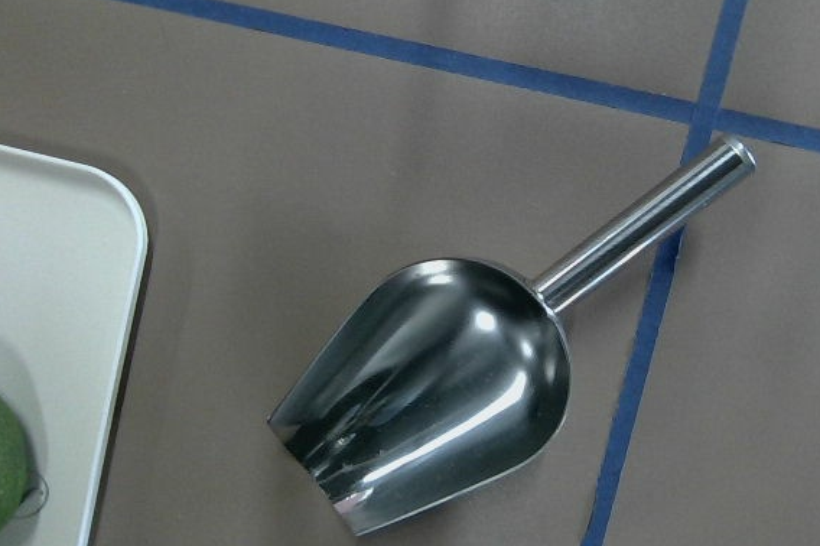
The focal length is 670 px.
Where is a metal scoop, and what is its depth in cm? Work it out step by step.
Pixel: (433, 395)
Edges: (318, 480), (741, 145)
Size in pixels = sqrt((741 - 318)^2 + (480 - 145)^2) = 540 px
Actual size: about 22.8 cm
Depth = focal length * actual size / size in pixels = 670 * 22.8 / 540 = 28.3 cm
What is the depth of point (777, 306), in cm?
30.2
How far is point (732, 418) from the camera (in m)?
0.307
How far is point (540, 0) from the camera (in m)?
0.302
